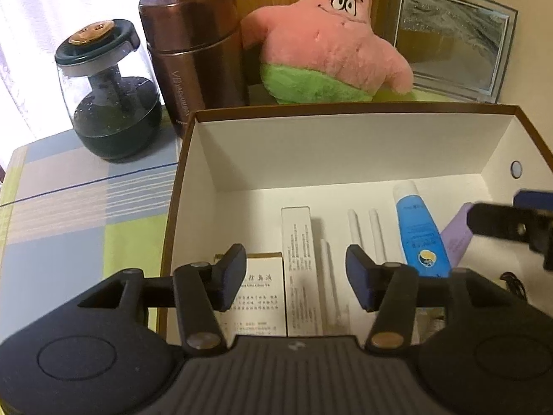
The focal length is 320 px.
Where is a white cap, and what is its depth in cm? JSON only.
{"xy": [406, 190], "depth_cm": 32.9}
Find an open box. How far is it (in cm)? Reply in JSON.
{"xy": [338, 147], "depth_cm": 30.5}
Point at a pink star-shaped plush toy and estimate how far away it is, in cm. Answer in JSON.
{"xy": [338, 34], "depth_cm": 33.0}
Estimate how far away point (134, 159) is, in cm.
37.1
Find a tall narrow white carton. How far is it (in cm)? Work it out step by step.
Position in the image: (301, 257)
Edge pixels: (284, 272), (316, 270)
Apparent size = sqrt((316 - 284)^2 + (272 - 270)^2) = 32 px
Real size: about 2.7 cm
Distance = focal length * real size / apparent size = 320 * 2.7 / 32 = 27.0 cm
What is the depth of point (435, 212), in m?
0.33
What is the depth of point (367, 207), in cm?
33.3
